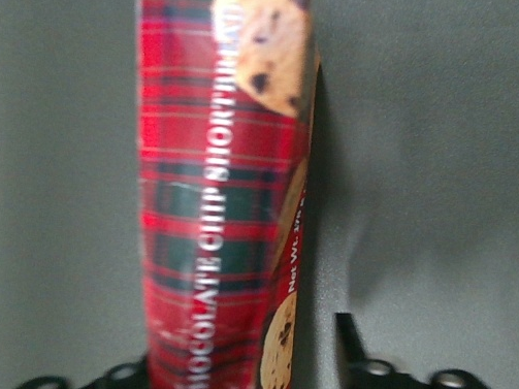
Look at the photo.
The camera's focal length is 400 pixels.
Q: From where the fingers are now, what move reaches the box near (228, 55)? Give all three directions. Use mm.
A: 1 left, 95 up, 63 back
